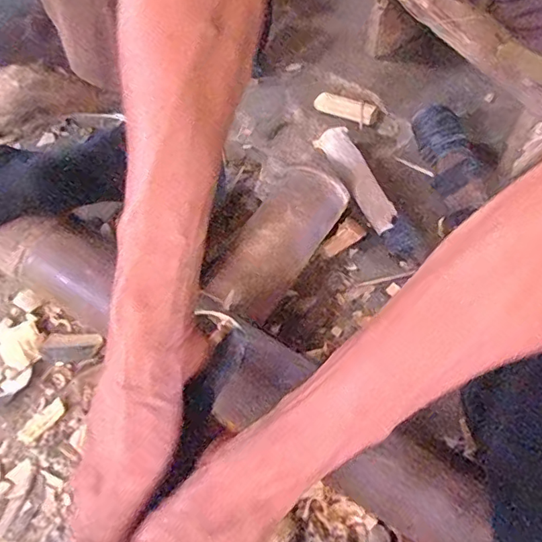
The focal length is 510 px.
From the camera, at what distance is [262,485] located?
23.9cm

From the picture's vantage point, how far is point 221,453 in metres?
0.26

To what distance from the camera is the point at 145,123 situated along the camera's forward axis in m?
0.26

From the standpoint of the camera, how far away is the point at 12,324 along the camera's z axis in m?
0.46

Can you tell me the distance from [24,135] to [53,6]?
0.687 feet

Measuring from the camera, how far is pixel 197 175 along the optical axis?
0.28m

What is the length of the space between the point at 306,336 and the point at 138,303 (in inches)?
8.60

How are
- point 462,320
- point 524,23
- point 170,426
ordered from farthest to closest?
1. point 524,23
2. point 170,426
3. point 462,320

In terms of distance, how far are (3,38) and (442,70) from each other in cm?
51.5

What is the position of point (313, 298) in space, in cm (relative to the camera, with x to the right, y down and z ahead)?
(3.9, 2.5, 47.1)

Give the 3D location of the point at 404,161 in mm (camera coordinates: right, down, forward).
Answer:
(143, -117, 535)

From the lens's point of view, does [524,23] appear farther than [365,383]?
Yes

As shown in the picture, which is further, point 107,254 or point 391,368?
point 107,254

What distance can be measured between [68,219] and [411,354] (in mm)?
281

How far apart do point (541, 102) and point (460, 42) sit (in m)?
0.10

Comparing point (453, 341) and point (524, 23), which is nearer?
point (453, 341)

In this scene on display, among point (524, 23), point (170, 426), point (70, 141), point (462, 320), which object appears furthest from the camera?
point (70, 141)

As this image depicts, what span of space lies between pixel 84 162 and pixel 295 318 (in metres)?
0.22

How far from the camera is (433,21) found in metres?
0.48

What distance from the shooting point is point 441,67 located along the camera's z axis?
1.896ft

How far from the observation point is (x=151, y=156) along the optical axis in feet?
0.86

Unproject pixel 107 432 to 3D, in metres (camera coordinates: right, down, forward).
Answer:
(-0.077, 0.076, 0.254)

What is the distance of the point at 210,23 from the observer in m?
0.26
